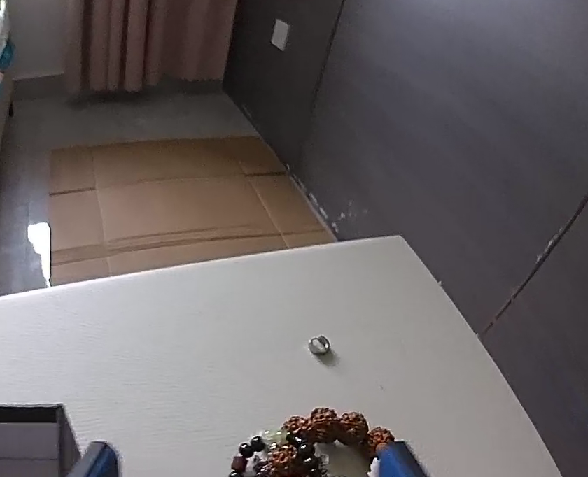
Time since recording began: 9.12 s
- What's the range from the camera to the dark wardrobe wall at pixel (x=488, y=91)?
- Roughly 64.9 cm.
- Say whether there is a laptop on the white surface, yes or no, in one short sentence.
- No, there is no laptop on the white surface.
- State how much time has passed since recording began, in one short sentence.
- 9.12 s have passed since recording began.
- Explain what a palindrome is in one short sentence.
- A palindrome is a word or phrase that reads the same forwards and backwards.
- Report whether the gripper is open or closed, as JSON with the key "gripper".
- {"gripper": "open"}
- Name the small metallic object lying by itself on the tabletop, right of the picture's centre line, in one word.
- Ring
